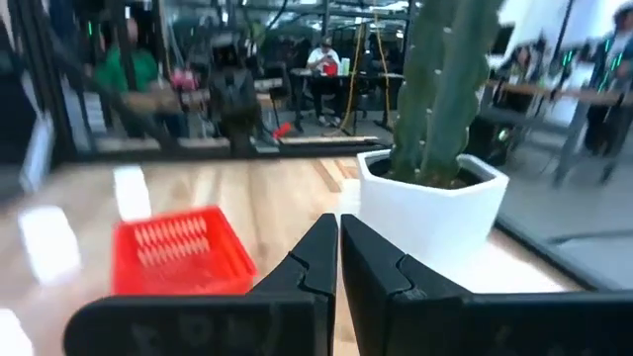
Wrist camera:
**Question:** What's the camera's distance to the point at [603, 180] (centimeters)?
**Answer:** Close to 329.3 cm.

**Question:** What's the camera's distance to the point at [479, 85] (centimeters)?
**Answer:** Close to 26.4 cm.

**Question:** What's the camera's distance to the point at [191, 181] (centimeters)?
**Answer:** Close to 61.8 cm.

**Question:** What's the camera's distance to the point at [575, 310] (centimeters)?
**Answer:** Close to 3.4 cm.

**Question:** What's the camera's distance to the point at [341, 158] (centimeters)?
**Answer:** Close to 78.4 cm.

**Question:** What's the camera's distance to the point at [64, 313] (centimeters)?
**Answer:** Close to 30.3 cm.

